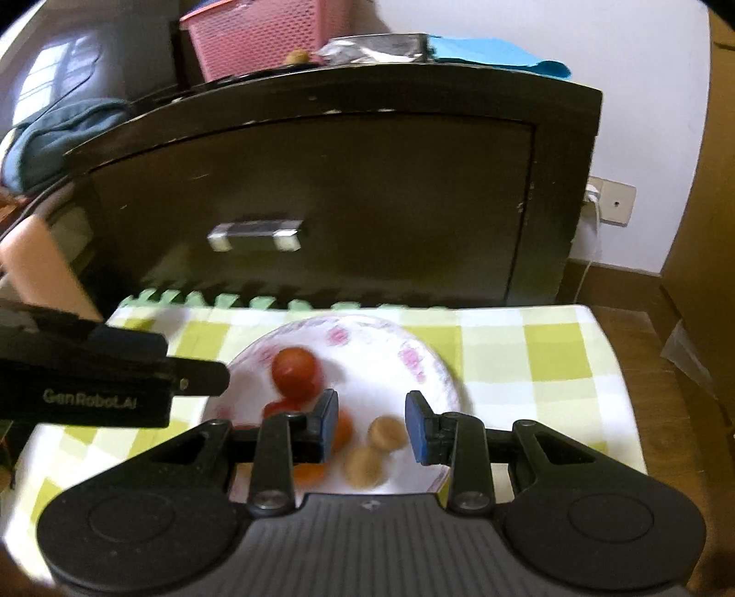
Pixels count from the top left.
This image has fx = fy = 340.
If I'm looking through this camera, how far away is the pink basket seen at (257, 36)?
Answer: roughly 342 mm
whether the bowl seen at (413, 348) is farther from the viewer than the spot at (109, 208)
Answer: no
Kindly provide the distance between the big tomato seen at (294, 372) and the bowl seen at (413, 348).
Answer: roughly 89 mm
How far from the camera would you say the spot at (545, 143) is?
Answer: roughly 194 mm
Which is the more faraway one, the spot at (381, 485) or the spot at (164, 432)?
Answer: the spot at (164, 432)
